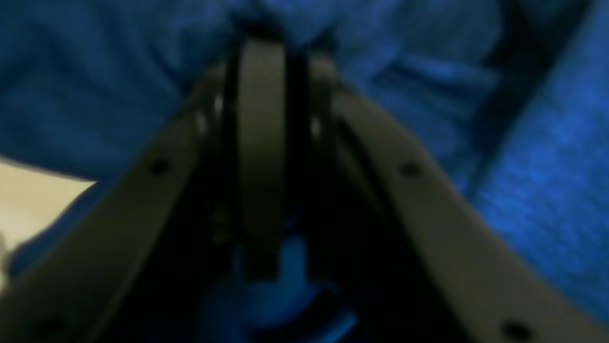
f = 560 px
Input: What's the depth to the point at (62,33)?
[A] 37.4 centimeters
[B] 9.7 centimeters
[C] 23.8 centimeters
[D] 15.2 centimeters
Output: D
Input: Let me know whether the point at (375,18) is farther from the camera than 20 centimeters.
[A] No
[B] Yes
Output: A
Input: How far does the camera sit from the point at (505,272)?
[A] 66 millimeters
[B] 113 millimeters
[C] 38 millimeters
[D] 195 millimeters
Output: A
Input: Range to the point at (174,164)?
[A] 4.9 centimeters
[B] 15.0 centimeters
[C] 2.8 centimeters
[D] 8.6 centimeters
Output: D
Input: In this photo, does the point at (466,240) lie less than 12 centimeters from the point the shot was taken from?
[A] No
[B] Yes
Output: B
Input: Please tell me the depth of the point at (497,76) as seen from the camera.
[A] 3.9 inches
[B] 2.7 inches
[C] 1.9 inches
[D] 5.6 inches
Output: D
